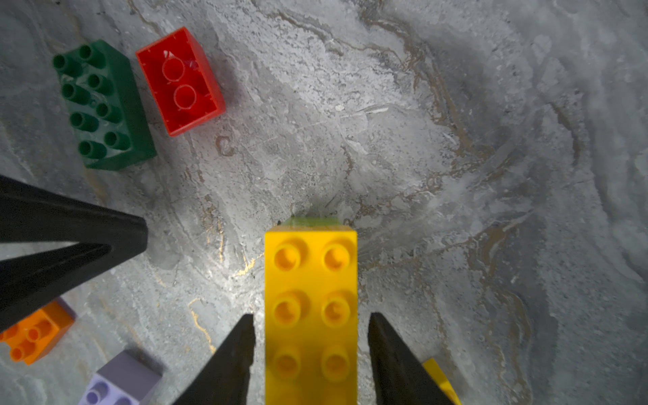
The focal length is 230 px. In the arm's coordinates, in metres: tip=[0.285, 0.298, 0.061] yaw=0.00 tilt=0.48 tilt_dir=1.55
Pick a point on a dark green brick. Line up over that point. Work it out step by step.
Dark green brick: at (100, 93)
Where the gripper would land: (315, 327)
Error right in the picture ≈ -0.125 m
Error up in the picture ≈ 0.106 m
Picture right, in the arm's axes = (cos(yaw), sin(yaw)) = (cos(0.00), sin(0.00)) = (1.000, 0.000)
Picture up, in the arm's axes = (-sin(yaw), cos(yaw)) = (0.000, 1.000)
Move = error right × picture right + error up × picture up = -0.125 × (1.000, 0.000) + 0.106 × (0.000, 1.000) = (-0.125, 0.106) m
New position = tip + move = (0.285, 0.298) + (-0.125, 0.106) = (0.160, 0.404) m
Length of the move = √((-0.125)² + 0.106²) = 0.164 m
Lined up to begin with (within 0.02 m)? 0.164 ≥ 0.02, so no
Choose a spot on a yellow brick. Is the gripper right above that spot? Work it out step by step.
Yellow brick: at (311, 255)
Where the gripper would land: (315, 327)
Error right in the picture ≈ -0.002 m
Error up in the picture ≈ 0.032 m
Picture right, in the arm's axes = (cos(yaw), sin(yaw)) = (cos(0.00), sin(0.00)) = (1.000, 0.000)
Picture up, in the arm's axes = (-sin(yaw), cos(yaw)) = (0.000, 1.000)
Move = error right × picture right + error up × picture up = -0.002 × (1.000, 0.000) + 0.032 × (0.000, 1.000) = (-0.002, 0.032) m
New position = tip + move = (0.285, 0.298) + (-0.002, 0.032) = (0.283, 0.330) m
Length of the move = √((-0.002)² + 0.032²) = 0.032 m
Lined up (within 0.02 m)? 0.032 ≥ 0.02, so no
